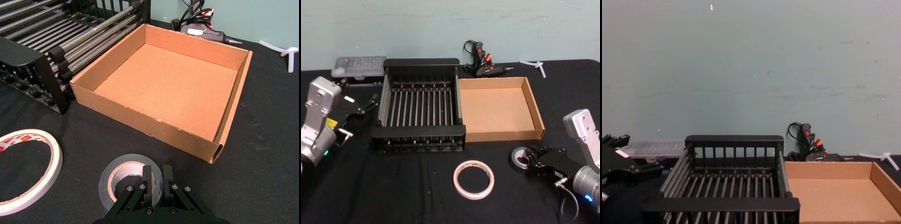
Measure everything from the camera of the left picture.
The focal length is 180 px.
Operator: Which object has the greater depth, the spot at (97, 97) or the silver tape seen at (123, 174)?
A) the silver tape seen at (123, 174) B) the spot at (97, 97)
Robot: B) the spot at (97, 97)
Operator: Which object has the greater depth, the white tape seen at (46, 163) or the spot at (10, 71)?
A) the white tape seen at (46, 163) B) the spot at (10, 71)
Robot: B) the spot at (10, 71)
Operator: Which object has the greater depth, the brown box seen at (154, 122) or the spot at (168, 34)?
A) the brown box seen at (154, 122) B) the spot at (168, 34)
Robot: B) the spot at (168, 34)
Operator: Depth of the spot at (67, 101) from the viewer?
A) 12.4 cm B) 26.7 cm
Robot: B) 26.7 cm
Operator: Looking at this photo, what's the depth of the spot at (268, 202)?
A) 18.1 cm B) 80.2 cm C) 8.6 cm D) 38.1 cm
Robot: A) 18.1 cm
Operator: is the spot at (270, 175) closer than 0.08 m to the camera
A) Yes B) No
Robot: B) No
